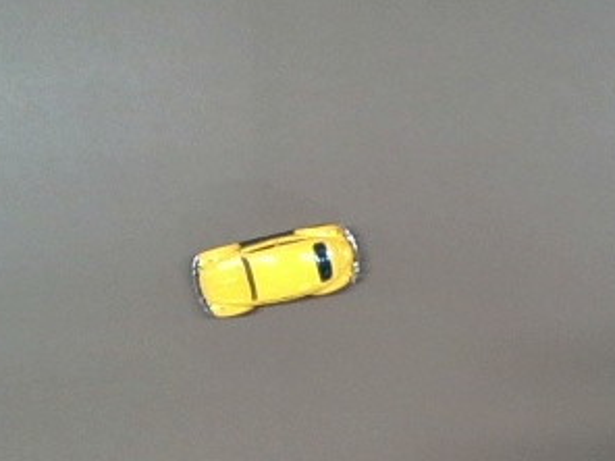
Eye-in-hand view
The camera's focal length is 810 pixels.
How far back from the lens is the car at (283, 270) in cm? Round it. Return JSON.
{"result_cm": 53}
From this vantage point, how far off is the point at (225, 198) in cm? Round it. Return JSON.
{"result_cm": 57}
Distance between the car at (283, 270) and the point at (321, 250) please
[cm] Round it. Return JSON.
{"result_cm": 3}
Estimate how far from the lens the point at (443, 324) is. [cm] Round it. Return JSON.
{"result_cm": 56}
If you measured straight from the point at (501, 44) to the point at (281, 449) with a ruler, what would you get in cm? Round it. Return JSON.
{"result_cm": 32}
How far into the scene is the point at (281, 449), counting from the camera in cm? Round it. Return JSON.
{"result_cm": 57}
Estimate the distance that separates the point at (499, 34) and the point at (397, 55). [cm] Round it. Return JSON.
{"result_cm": 7}
